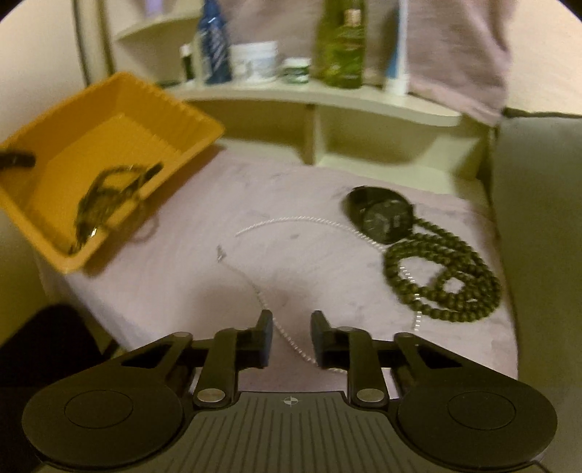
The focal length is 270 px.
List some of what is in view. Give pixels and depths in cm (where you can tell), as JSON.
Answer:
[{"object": "silver chain", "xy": [252, 228]}, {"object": "black watch", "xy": [382, 214], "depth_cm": 21.4}, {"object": "lilac towel", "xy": [182, 276], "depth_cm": 20.7}]

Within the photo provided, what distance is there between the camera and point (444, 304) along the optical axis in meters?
0.176

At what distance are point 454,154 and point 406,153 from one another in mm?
72

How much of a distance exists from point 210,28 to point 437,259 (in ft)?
1.251

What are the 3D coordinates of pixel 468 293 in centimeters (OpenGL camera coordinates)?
(13.7, -3.3, -17.6)

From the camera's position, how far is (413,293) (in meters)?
0.184

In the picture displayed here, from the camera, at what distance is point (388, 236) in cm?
21.9

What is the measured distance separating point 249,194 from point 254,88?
5.17 inches

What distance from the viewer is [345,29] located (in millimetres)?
216

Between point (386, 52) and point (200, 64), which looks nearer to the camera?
point (386, 52)

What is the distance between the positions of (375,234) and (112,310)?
9.09 inches

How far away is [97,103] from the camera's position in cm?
27.1

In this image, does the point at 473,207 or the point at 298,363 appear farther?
the point at 473,207

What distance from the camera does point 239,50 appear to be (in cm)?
26.3

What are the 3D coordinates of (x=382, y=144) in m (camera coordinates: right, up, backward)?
(0.131, 0.150, -0.347)

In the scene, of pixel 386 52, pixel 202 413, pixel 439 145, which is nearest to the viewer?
pixel 202 413

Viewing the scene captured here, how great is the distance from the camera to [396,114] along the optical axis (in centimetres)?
23.3

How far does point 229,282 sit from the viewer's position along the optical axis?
0.664 feet
